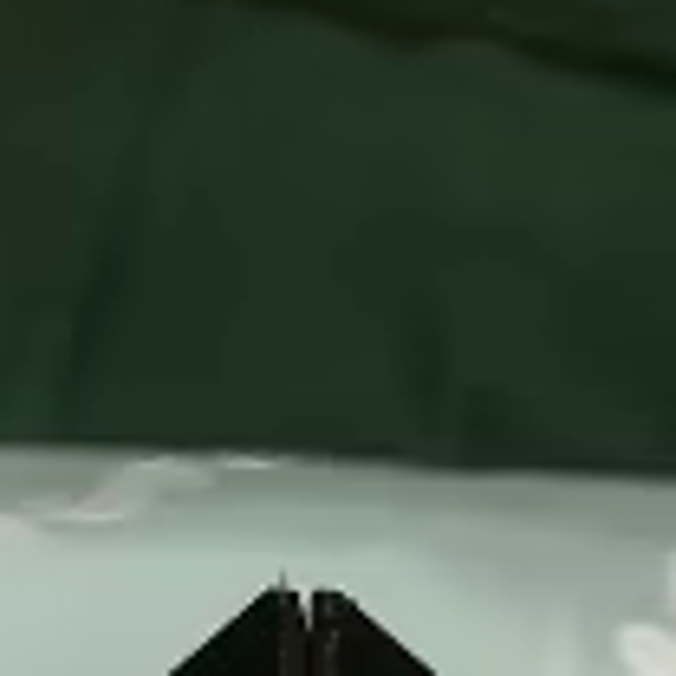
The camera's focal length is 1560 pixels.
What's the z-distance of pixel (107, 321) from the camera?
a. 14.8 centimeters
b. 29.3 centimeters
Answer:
b
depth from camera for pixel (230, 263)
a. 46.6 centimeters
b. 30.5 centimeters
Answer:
b
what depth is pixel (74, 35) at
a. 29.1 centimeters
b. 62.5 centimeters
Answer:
a
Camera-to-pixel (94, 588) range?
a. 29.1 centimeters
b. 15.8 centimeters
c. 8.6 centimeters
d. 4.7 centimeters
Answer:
a
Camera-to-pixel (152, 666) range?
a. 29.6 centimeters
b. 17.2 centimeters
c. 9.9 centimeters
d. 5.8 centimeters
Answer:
a
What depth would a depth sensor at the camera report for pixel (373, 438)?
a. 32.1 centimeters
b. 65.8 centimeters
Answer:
a
